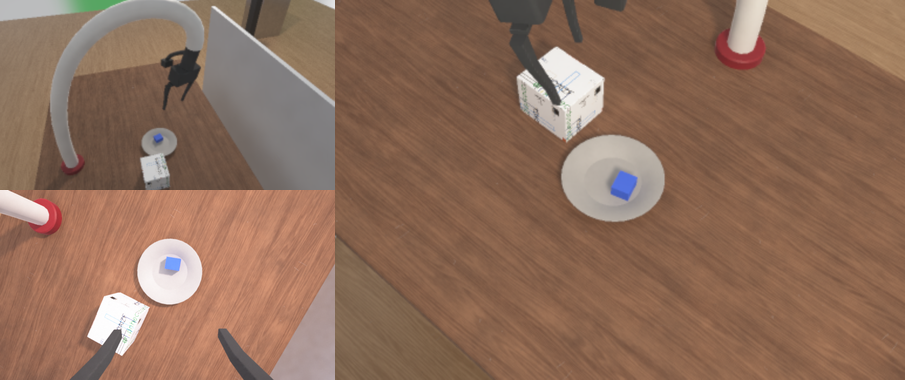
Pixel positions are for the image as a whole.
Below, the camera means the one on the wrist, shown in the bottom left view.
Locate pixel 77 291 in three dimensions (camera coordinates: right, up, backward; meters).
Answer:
(-0.249, -0.018, -0.435)

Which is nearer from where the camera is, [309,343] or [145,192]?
[145,192]

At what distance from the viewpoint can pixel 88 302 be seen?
433 mm

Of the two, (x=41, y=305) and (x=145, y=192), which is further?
(x=41, y=305)

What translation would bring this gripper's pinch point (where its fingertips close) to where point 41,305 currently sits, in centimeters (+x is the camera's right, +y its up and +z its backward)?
(-36.7, -1.6, -31.6)

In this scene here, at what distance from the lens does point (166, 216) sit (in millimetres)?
389

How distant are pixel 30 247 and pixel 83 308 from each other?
0.230m

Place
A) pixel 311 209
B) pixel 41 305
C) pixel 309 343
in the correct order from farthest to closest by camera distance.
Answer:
pixel 309 343, pixel 41 305, pixel 311 209

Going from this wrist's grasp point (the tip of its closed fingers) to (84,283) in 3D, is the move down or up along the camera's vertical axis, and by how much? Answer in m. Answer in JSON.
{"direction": "up", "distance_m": 0.047}

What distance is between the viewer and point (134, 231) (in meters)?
0.402

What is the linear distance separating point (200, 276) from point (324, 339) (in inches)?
18.32

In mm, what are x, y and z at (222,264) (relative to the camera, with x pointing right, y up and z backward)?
(132, 50, -379)

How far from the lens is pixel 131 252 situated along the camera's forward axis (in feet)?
1.336

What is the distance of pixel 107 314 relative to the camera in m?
0.341

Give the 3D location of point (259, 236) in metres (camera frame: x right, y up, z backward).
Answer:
(0.213, 0.112, -0.364)

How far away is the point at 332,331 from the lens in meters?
0.474

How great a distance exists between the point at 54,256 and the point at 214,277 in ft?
1.434

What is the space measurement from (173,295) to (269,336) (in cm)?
25.0

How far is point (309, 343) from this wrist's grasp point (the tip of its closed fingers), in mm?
633

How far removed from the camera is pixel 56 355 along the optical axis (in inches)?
18.04

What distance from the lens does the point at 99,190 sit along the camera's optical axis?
40.8 cm

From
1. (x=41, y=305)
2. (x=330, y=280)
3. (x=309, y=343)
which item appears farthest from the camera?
(x=330, y=280)

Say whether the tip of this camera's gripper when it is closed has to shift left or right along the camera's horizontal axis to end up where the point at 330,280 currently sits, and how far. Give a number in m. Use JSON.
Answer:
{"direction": "right", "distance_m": 0.580}

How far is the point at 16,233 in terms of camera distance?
1.473 ft

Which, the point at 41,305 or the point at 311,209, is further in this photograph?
the point at 41,305

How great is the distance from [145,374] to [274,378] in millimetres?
513

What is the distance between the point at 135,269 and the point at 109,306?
0.390 feet
